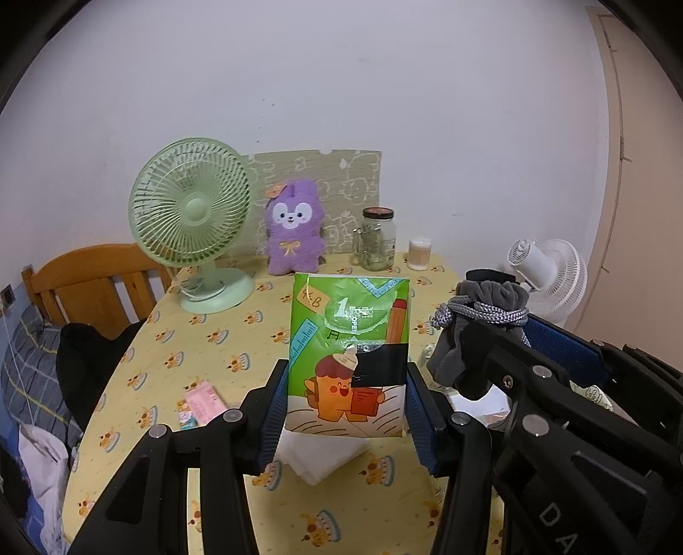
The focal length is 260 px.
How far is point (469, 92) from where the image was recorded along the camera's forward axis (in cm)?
49.5

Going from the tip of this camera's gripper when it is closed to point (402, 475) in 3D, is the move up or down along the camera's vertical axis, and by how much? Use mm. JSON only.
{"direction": "down", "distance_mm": 147}

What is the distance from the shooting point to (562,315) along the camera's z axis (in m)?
0.56

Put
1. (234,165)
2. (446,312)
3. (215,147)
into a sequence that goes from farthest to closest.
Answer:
(234,165)
(215,147)
(446,312)

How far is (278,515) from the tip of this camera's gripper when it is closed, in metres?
0.19

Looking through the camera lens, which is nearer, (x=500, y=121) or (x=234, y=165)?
(x=234, y=165)

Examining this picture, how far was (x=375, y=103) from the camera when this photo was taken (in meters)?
0.51

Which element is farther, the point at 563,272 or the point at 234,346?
the point at 563,272

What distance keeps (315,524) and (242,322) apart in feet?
1.15

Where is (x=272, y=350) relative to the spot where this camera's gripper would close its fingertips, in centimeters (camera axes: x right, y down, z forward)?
(-11.0, 4.5, 25.4)

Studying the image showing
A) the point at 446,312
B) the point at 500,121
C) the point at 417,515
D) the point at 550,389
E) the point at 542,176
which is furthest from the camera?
the point at 542,176

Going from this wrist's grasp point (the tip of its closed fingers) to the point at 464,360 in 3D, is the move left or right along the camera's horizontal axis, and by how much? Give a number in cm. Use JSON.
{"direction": "right", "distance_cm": 5.4}

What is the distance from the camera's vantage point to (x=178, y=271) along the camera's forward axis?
0.62 metres

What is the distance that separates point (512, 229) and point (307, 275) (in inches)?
34.56

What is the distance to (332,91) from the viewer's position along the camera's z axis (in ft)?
1.58

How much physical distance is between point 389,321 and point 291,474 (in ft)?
0.71

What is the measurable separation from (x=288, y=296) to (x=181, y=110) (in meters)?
0.55

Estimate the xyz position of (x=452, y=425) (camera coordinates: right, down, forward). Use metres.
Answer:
(0.033, 0.039, 0.070)

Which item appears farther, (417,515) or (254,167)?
(254,167)

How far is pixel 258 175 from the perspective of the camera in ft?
1.86

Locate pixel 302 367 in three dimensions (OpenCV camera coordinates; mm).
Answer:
(-18, 28, 105)

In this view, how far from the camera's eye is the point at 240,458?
0.06m

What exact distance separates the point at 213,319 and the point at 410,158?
0.60 m

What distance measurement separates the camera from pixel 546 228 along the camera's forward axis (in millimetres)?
745

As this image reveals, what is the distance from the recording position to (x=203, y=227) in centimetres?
35.6

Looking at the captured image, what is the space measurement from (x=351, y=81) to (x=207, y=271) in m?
0.55

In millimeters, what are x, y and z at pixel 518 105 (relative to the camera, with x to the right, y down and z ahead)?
(539, -597, 508)
